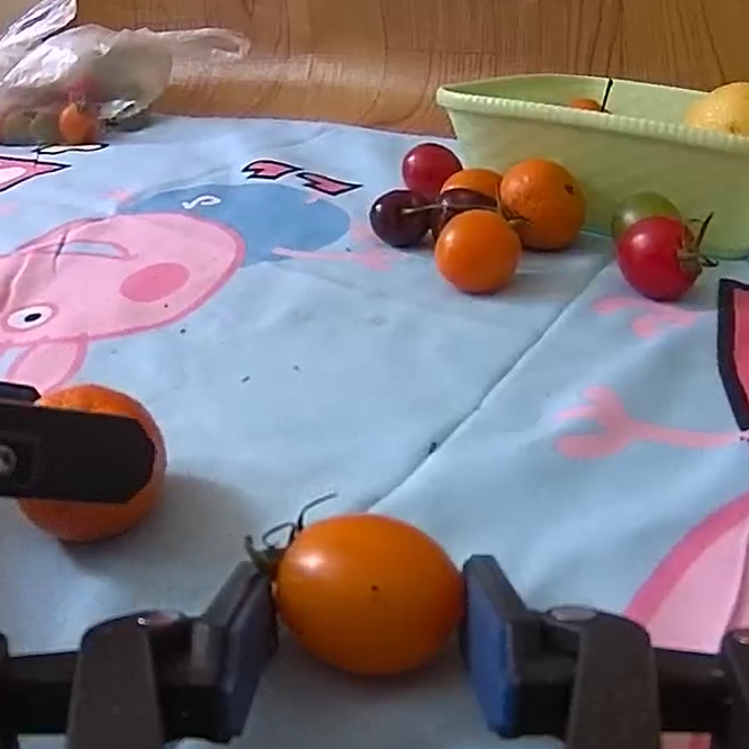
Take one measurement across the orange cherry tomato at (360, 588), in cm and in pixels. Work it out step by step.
Physical span: about 2.9 cm
Endpoints: (293, 639), (429, 537)
Apparent span = sqrt((429 - 293)^2 + (639 - 537)^2) = 170 px
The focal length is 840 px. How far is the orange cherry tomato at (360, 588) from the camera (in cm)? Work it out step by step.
Distance from the camera = focal length * physical span / apparent span = 840 * 2.9 / 170 = 14.3 cm
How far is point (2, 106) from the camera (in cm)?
57.3
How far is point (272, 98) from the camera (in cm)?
61.5
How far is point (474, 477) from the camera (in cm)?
20.1
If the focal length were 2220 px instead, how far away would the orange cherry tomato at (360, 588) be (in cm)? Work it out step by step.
Distance from the camera = focal length * physical span / apparent span = 2220 * 2.9 / 170 = 37.9 cm
